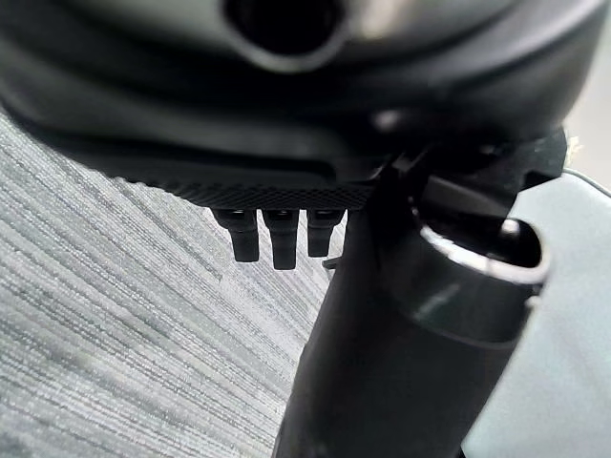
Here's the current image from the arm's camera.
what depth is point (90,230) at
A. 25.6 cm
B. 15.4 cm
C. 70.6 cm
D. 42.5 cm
A

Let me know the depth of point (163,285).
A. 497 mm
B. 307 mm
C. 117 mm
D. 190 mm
B

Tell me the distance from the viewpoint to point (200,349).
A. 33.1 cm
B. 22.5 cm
A

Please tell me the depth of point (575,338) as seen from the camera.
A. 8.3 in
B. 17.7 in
B

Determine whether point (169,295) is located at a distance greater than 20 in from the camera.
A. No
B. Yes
A

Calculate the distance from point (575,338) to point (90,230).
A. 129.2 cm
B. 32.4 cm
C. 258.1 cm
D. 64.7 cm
D

